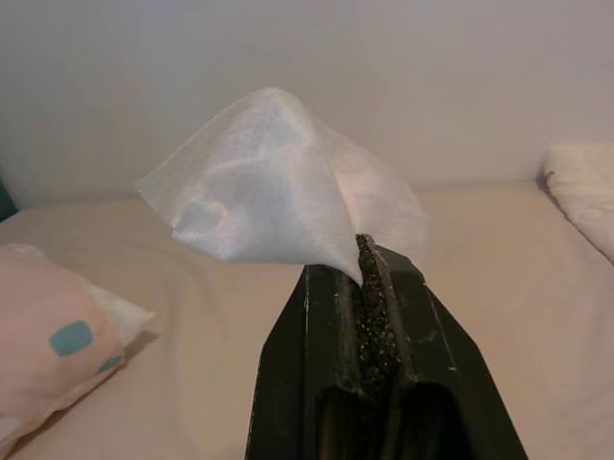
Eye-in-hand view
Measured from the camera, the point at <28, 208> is 103 cm away.
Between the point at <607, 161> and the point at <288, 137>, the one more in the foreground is the point at <288, 137>.
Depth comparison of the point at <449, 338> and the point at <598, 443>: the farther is the point at <598, 443>.
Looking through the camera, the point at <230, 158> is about 9 cm away.
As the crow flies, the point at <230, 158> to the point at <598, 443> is 51 cm.
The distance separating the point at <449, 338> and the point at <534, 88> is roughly 93 cm.
